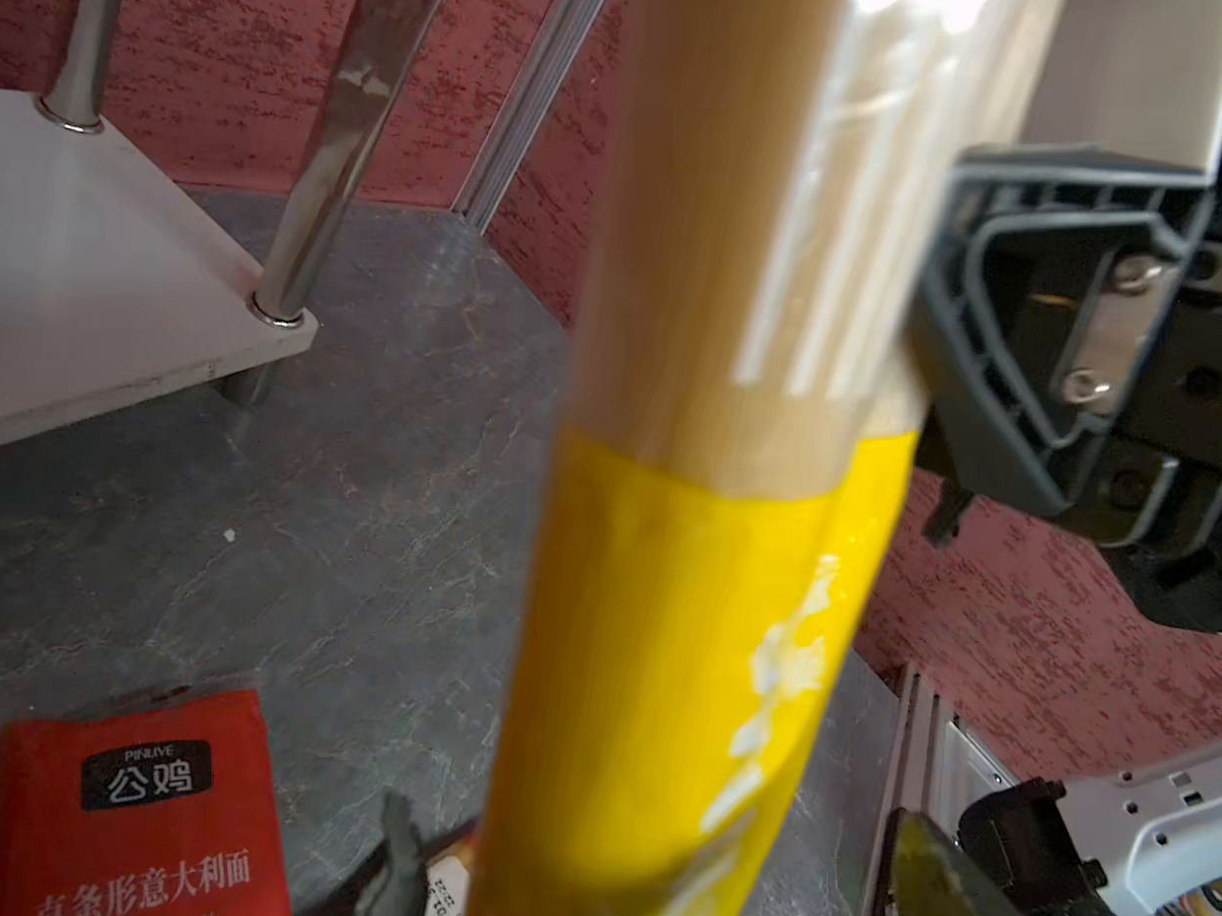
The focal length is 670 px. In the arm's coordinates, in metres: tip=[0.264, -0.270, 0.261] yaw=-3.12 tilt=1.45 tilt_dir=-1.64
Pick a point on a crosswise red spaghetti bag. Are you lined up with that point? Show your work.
Crosswise red spaghetti bag: at (138, 871)
Going straight down, the gripper lands at: (654, 861)
Error right in the image ≈ -0.062 m
Error up in the image ≈ 0.071 m
Image right, in the arm's axes = (cos(yaw), sin(yaw)) = (cos(-3.12), sin(-3.12)) = (-1.000, -0.022)
Image up, in the arm's axes = (-sin(yaw), cos(yaw)) = (0.022, -1.000)
Move = error right * image right + error up * image up = -0.062 * (-1.000, -0.022) + 0.071 * (0.022, -1.000) = (0.064, -0.070) m
New position = tip + move = (0.264, -0.270) + (0.064, -0.070) = (0.328, -0.340) m
Distance to move = sqrt(0.064^2 + (-0.070)^2) = 0.095 m
Lined up (within 0.02 m)? 0.095 >= 0.02, so no
